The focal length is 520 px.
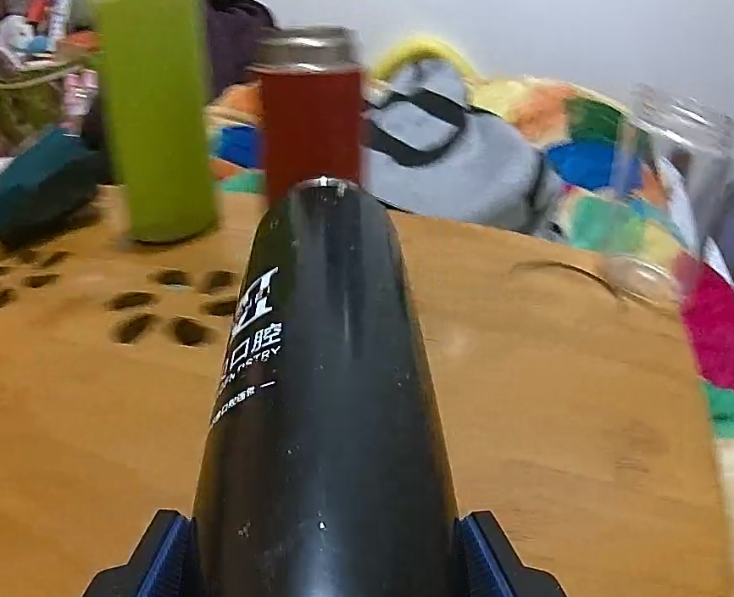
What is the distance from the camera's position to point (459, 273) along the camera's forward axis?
0.948ft

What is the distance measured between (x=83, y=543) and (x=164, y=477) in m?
0.037

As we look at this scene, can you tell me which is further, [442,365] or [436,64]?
[436,64]

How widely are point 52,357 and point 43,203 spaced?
16.1 cm

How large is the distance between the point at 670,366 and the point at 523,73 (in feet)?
5.188

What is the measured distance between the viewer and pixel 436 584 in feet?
0.271

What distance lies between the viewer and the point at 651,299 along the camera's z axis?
0.280 metres

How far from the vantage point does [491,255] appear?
312 mm

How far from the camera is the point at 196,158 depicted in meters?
0.300

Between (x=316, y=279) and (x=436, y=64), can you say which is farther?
(x=436, y=64)

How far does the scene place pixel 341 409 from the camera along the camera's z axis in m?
0.106

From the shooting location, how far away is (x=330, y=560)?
0.257 feet

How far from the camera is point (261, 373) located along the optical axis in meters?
0.118

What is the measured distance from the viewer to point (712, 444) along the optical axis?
0.613ft

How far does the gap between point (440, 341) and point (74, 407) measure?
16.1cm

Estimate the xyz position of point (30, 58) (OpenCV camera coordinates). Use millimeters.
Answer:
(-1165, -938, 1475)

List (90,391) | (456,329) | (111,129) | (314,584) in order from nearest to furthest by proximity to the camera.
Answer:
(314,584) < (90,391) < (456,329) < (111,129)

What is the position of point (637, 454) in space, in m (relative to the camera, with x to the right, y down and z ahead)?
(0.108, 0.056, 0.180)

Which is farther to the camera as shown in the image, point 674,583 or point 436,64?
point 436,64

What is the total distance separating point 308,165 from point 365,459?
7.70 inches

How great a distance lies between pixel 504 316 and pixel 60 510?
21.3cm

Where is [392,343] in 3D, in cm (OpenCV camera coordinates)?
(0.6, 1.1, 12.9)

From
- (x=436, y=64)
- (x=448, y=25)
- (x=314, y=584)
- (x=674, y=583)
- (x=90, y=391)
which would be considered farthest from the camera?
(x=448, y=25)
